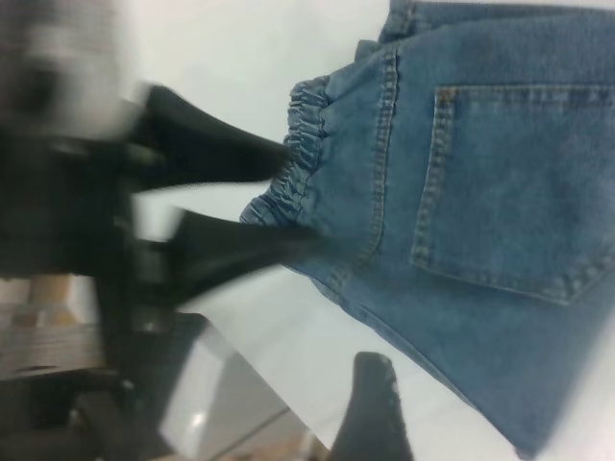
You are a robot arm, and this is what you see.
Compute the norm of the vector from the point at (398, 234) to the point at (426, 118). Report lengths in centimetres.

I get 8 cm.

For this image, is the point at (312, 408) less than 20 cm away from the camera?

no

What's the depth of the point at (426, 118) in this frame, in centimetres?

The depth is 41 cm.

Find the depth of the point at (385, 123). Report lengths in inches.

I'd estimate 17 in.

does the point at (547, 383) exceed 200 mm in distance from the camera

yes

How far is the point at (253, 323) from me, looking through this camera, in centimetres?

57 cm or so.

